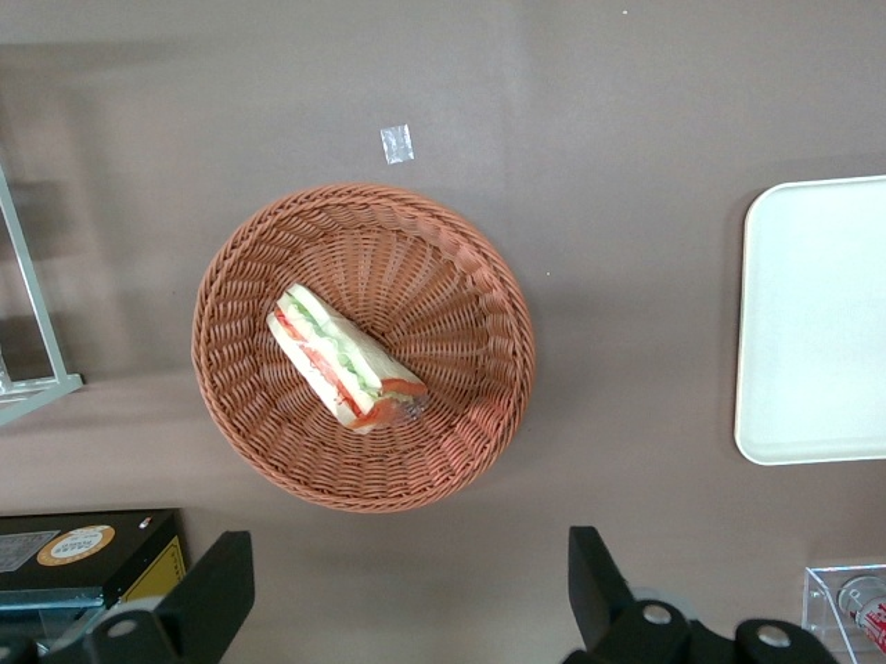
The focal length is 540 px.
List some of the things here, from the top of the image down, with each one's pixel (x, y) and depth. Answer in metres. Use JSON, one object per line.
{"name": "brown wicker basket", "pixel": [404, 266], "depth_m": 0.483}
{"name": "white tray", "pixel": [811, 371], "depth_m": 0.500}
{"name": "wrapped sandwich", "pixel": [350, 374], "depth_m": 0.404}
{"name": "white metal rack", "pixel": [17, 397], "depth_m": 0.513}
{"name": "black box", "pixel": [60, 573], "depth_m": 0.472}

